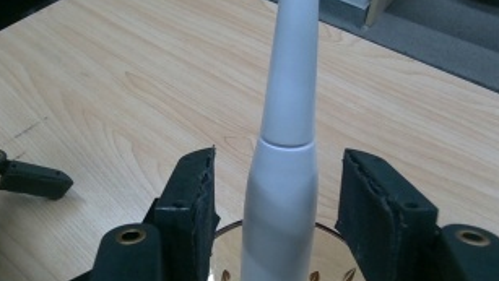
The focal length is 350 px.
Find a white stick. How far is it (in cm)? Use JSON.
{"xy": [283, 176], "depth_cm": 8.6}
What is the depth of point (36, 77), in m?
0.327
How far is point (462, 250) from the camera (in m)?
0.063
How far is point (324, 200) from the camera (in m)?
0.251
